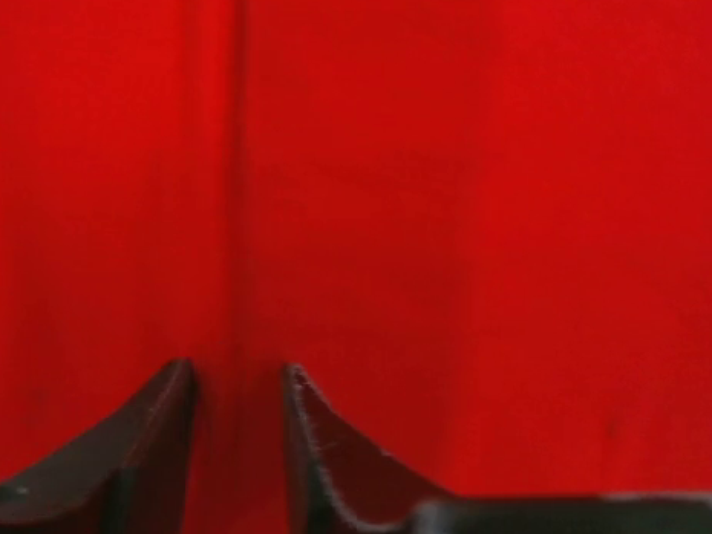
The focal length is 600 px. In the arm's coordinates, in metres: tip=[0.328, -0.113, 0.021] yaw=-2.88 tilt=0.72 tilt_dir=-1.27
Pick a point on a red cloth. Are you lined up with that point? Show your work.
Red cloth: at (409, 149)
Spot straight below the gripper: (237, 367)
Gap right in the picture ≈ 0.044 m
Gap up in the picture ≈ 0.057 m
Picture right, in the arm's axes = (cos(yaw), sin(yaw)) = (cos(-2.88), sin(-2.88)) = (-0.966, -0.259)
Picture up, in the arm's axes = (-sin(yaw), cos(yaw)) = (0.259, -0.966)
Move = gap right * picture right + gap up * picture up = 0.044 * (-0.966, -0.259) + 0.057 * (0.259, -0.966) = (-0.028, -0.066) m
Target = tip + move = (0.328, -0.113) + (-0.028, -0.066) = (0.300, -0.179) m
Distance to move = sqrt((-0.028)^2 + (-0.066)^2) = 0.072 m
Lined up (within 0.02 m)? 0.072 >= 0.02, so no
